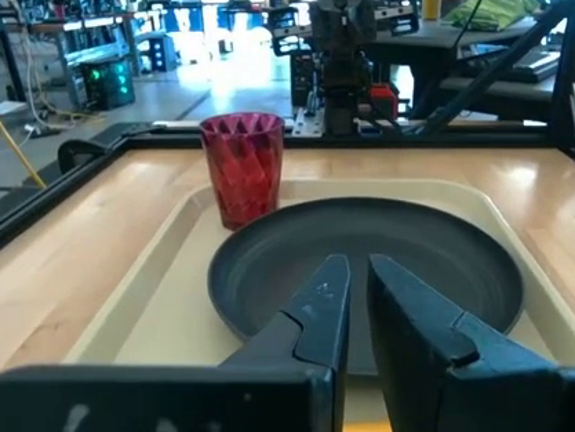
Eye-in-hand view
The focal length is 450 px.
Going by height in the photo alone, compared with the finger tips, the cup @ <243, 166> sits higher.
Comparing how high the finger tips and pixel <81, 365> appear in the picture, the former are higher.
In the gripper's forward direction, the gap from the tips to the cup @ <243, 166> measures 34 centimeters.
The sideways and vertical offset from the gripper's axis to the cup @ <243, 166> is 9 centimeters to the left and 6 centimeters down.
